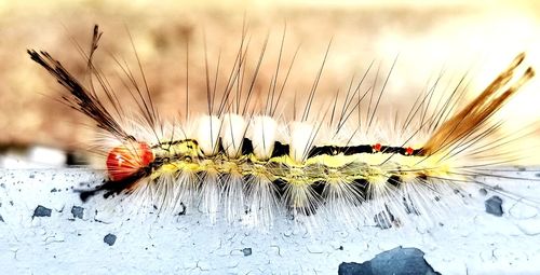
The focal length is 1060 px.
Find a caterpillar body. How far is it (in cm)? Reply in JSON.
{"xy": [296, 151], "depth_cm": 8.2}
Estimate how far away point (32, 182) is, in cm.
7.1
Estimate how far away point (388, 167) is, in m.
0.08
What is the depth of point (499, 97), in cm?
8.4
